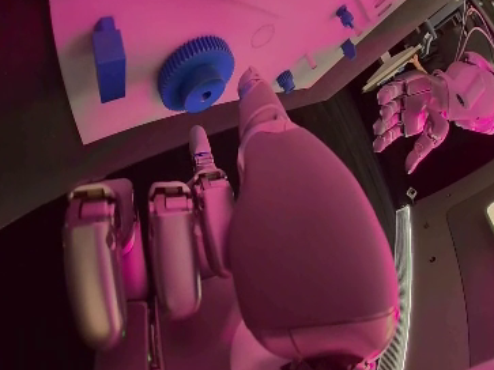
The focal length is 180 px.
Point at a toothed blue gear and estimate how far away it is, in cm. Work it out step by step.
Location: (199, 70)
Endpoints: (165, 105), (226, 45)
Size in the image = √((226 - 165)² + (105 - 45)²) = 86 px
Actual size ≈ 5.6 cm
Distance from the camera = focal length · actual size / size in the image = 180 · 5.6 / 86 = 11.7 cm
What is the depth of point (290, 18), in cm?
13.7
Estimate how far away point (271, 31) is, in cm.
14.2
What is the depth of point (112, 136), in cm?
13.7
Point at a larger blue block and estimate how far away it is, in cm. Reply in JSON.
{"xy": [106, 41], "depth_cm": 5.6}
